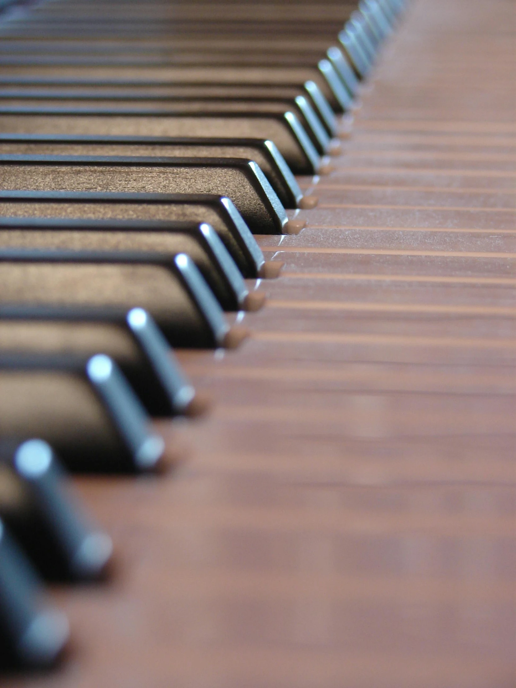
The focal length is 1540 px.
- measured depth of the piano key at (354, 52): 37.9 centimeters
